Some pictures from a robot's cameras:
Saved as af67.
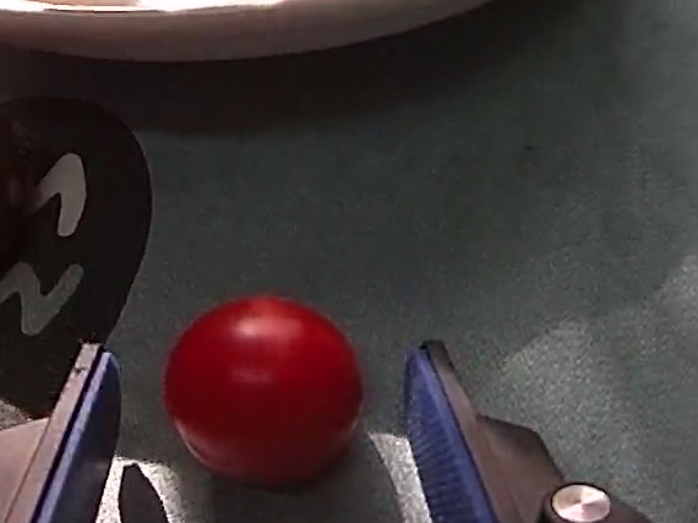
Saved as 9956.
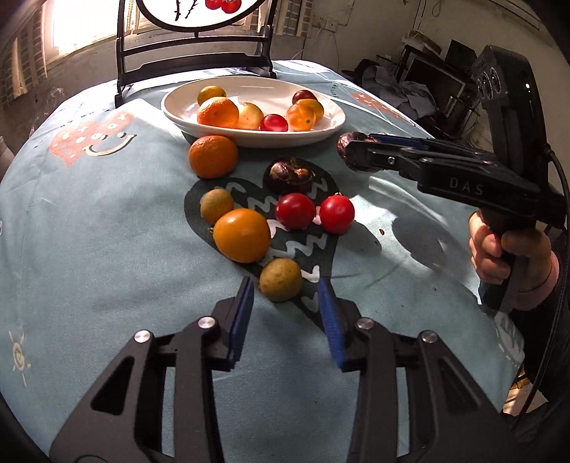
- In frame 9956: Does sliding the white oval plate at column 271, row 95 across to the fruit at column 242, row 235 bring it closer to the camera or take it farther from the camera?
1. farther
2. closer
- 2
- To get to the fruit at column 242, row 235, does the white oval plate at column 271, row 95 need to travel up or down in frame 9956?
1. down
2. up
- 1
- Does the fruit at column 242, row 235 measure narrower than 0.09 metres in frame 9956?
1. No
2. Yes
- 2
